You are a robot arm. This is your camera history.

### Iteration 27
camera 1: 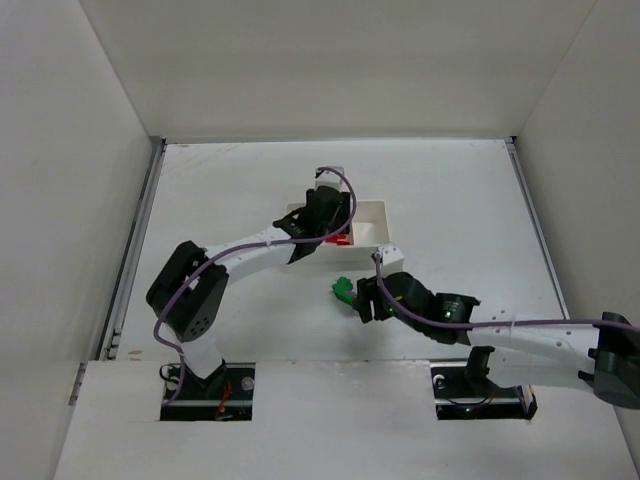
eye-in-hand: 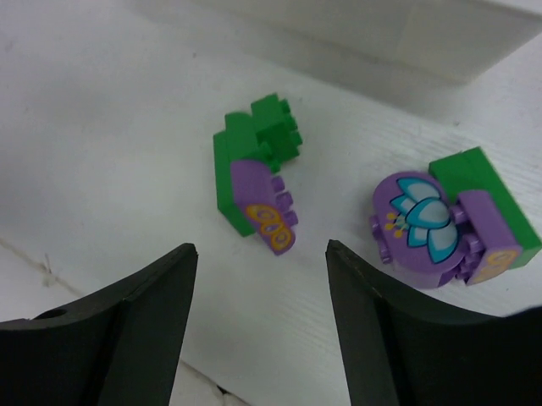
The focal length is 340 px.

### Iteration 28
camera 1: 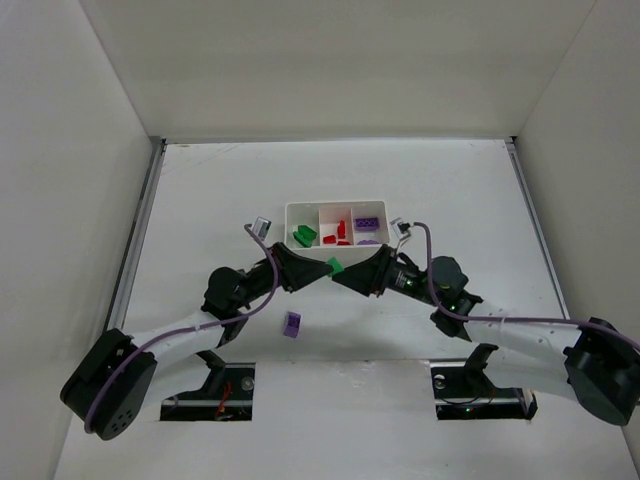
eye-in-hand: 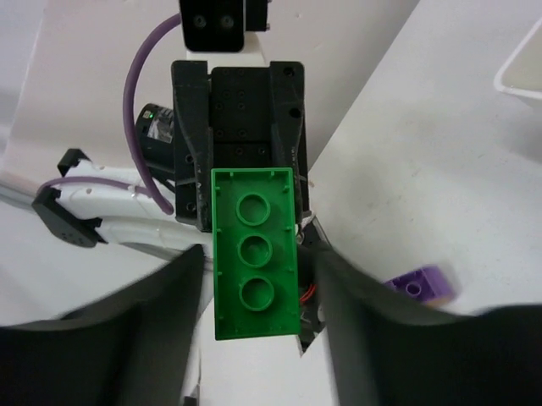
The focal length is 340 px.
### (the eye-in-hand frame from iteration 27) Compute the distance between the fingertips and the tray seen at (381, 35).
Roughly 14.5 cm.

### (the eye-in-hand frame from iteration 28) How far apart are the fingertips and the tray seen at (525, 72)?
Roughly 24.2 cm.

